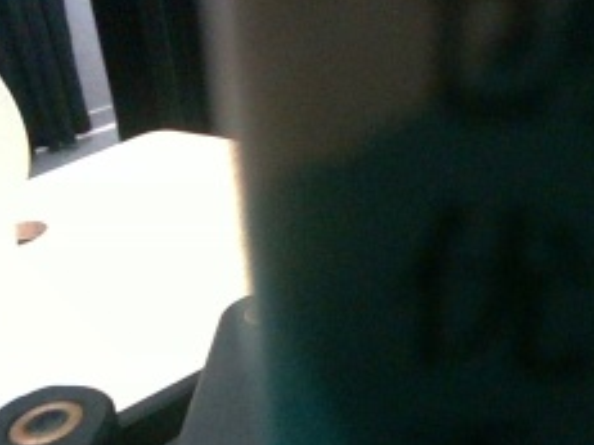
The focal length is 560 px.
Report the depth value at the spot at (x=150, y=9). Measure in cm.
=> 136.4 centimeters.
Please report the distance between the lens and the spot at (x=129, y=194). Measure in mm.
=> Depth: 526 millimeters.
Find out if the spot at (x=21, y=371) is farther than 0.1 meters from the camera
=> yes
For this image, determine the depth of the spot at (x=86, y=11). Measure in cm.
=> Somewhere near 235.8 centimeters.
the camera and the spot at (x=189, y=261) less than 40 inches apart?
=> yes
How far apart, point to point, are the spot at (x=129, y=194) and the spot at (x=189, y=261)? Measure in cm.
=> About 14.3 centimeters.
